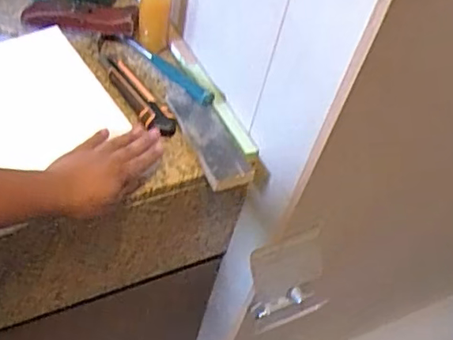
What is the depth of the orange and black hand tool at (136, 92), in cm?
84.9
